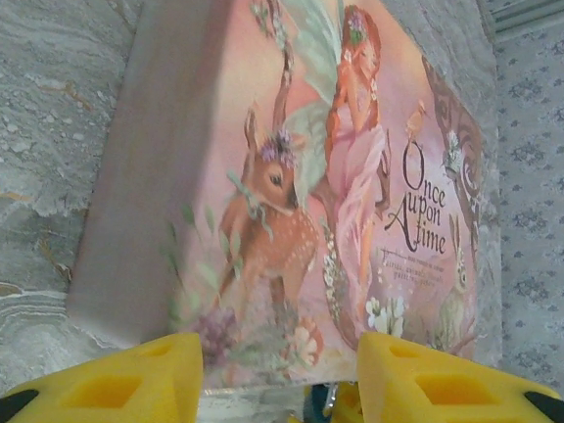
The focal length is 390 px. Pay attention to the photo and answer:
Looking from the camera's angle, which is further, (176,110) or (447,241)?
(447,241)

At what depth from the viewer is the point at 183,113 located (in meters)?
0.123

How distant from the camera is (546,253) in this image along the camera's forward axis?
0.617 m

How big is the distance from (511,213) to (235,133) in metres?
0.669

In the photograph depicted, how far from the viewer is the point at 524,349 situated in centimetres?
62.0

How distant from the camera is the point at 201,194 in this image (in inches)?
4.25

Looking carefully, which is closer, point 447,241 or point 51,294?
point 51,294

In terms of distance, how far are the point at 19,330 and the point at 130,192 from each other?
0.239ft

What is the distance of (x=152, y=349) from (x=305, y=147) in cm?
8.7

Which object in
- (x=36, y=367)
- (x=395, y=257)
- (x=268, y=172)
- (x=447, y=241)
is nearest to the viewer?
(x=268, y=172)

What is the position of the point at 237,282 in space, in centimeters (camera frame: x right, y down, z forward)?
(-1.4, 2.1, 11.6)

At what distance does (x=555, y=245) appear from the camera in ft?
2.005

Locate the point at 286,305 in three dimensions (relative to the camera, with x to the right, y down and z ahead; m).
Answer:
(0.001, 0.032, 0.130)

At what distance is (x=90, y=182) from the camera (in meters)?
0.167

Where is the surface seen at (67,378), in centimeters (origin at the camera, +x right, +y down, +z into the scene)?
(-3.9, 3.0, 6.8)

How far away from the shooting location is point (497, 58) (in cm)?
69.5

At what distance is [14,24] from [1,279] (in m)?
0.099

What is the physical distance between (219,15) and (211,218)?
6.6 cm

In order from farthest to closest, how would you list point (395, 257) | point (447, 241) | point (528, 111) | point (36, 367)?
point (528, 111)
point (447, 241)
point (395, 257)
point (36, 367)

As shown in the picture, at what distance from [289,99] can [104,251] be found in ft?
0.288

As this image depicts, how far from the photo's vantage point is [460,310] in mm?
240

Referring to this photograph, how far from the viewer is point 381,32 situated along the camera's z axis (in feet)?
0.594
